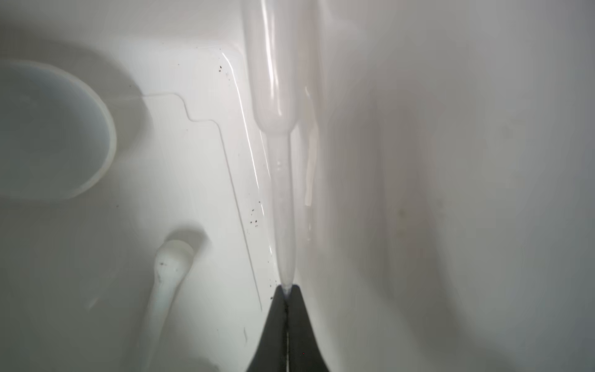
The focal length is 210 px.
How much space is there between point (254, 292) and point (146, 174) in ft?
0.437

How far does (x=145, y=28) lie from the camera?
0.447ft

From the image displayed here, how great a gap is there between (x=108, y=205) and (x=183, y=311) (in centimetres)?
9.7

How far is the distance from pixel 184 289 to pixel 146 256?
0.128 feet

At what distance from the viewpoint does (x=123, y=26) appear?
0.429ft

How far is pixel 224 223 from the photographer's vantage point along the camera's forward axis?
0.580 feet

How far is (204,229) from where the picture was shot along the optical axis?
0.556 feet

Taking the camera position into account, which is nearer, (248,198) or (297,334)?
(297,334)

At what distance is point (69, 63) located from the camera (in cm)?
12.2

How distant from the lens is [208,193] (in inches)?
6.60

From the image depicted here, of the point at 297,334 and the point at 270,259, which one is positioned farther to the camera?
the point at 270,259

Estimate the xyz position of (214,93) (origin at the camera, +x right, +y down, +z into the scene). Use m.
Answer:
(-0.057, -0.061, 0.161)

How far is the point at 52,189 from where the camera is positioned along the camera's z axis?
0.126 m

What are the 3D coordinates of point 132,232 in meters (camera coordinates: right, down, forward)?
(-0.110, 0.036, 0.147)

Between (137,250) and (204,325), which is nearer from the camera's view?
(137,250)

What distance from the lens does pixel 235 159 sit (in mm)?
174

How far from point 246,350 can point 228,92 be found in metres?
0.222
